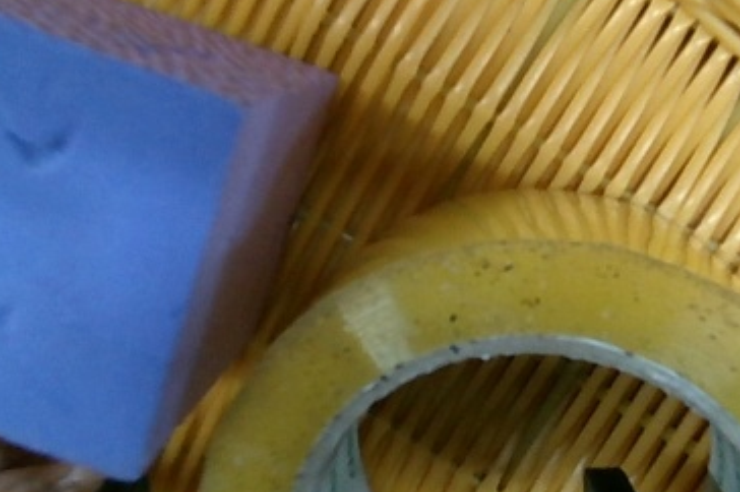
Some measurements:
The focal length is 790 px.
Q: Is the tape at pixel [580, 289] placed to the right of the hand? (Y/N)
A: Y.
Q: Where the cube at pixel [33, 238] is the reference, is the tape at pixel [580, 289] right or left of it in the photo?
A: right
